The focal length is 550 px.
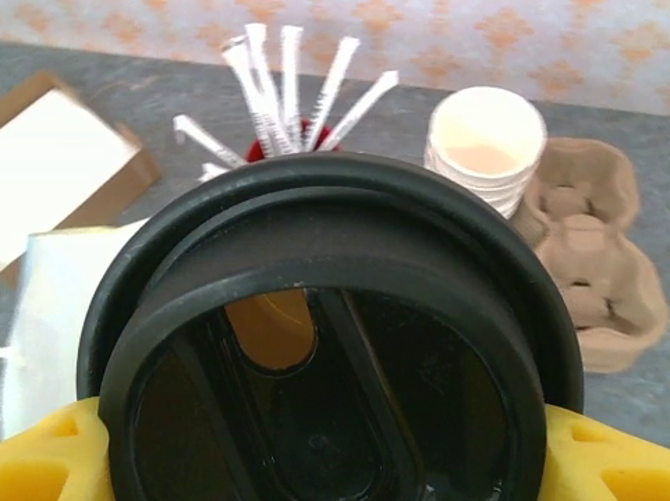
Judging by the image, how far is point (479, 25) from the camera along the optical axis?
1.957 feet

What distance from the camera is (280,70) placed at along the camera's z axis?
0.725 m

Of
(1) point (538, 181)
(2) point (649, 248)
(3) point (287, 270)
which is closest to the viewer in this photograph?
(3) point (287, 270)

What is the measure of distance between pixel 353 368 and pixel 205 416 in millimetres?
25

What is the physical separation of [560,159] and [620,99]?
0.601 feet

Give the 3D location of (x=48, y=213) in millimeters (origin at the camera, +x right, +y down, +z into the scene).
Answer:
(-324, -42, 611)

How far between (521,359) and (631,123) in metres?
0.674

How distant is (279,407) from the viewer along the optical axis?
3.74 inches

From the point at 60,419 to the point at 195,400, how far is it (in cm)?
2.1

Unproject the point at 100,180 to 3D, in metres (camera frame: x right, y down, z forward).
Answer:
(-0.273, -0.082, 0.629)

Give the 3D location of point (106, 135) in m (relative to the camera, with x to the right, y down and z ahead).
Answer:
(-0.279, -0.141, 0.658)

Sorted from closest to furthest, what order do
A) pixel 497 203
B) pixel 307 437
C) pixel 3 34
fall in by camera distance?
pixel 307 437, pixel 497 203, pixel 3 34

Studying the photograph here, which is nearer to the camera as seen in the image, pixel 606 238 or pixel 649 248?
pixel 606 238

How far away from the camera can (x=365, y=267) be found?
7.2 centimetres

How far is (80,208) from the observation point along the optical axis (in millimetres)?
582

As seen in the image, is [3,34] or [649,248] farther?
[3,34]

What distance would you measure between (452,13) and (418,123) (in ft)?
0.433

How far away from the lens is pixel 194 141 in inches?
26.69

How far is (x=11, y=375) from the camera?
0.282 m

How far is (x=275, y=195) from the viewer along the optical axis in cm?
9.0

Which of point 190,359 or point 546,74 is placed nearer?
point 190,359

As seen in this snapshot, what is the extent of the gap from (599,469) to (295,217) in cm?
5.5

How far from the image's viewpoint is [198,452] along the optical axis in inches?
3.55
